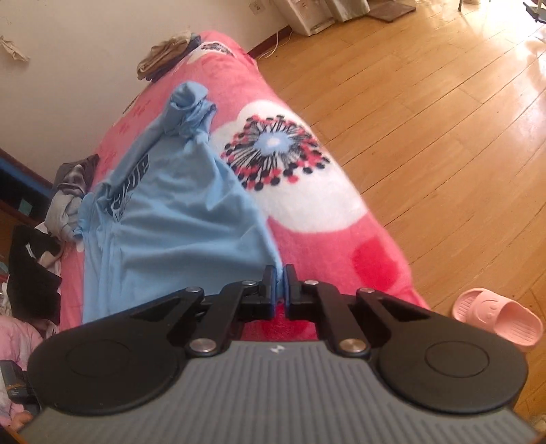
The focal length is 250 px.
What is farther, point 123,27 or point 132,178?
point 123,27

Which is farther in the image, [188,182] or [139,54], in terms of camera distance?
[139,54]

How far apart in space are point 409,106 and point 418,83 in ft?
0.468

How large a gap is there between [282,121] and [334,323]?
0.867ft

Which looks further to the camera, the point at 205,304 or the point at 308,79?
the point at 308,79

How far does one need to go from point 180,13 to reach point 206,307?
1853 mm

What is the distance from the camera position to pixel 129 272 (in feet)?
0.948

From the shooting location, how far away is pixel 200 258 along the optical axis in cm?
22.7

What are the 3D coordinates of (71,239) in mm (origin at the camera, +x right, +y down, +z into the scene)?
(-585, 67, 545)

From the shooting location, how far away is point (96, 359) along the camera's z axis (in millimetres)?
43

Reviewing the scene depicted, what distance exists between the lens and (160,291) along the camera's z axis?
243 millimetres

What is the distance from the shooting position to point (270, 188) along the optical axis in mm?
229

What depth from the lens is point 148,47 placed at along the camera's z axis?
128.2 centimetres

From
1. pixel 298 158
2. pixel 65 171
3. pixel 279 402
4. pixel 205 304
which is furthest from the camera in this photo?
pixel 65 171

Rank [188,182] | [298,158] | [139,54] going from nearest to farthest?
[298,158] → [188,182] → [139,54]

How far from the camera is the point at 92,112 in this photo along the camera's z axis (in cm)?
144.6

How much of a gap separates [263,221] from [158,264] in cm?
14.1

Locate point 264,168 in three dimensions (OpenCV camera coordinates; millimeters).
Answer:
(-13, -47, 243)

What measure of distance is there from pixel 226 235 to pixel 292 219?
6.5 centimetres

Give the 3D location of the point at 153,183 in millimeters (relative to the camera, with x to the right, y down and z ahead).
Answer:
(-188, -50, 348)

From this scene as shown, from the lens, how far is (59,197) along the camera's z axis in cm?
56.0

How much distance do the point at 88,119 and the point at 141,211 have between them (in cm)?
186.2

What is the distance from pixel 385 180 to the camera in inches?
28.43
